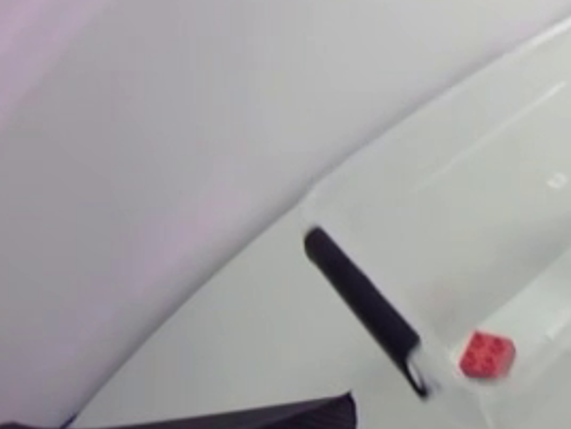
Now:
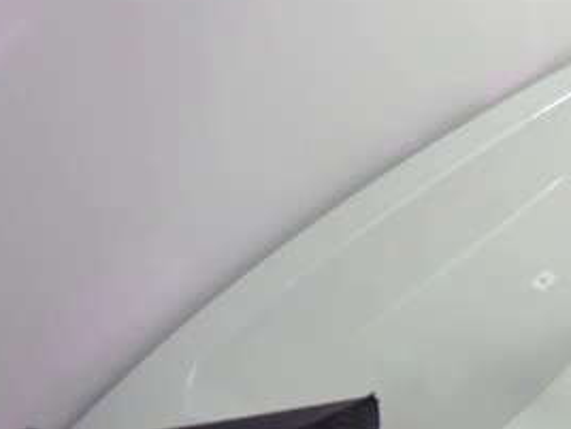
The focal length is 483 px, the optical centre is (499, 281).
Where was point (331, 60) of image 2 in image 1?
[371, 18]
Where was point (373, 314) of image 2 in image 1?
[434, 172]
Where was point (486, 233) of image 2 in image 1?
[511, 119]
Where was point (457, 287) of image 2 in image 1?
[491, 157]
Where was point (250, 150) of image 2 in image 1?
[305, 93]
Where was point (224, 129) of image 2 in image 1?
[284, 75]
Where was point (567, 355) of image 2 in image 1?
out of view
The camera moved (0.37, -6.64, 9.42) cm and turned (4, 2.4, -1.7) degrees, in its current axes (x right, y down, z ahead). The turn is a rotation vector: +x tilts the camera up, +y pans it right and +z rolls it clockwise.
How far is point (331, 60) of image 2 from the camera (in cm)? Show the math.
Same point in image 1: (371, 18)
Lens distortion: too large to triangulate
Depth by eye ≈ 45.4 cm
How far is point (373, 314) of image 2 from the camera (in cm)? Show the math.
Same point in image 1: (434, 172)
Lens distortion: small
With the camera's turn undone = (434, 172) rotated by (-4, -2.4, 1.7) degrees = (417, 204)
Parallax in y = 204 - 314 = -110 px
Pixels from centre = 204 - 281 = -77 px
Depth = (focal length × move down - pixels from centre × move ahead) / parallax = (483 × (-6.64) - (-77) × 9.42) / (-110) = (-3207.12 - (-725.34)) / (-110) = -2481.78 / (-110) = 22.6 cm
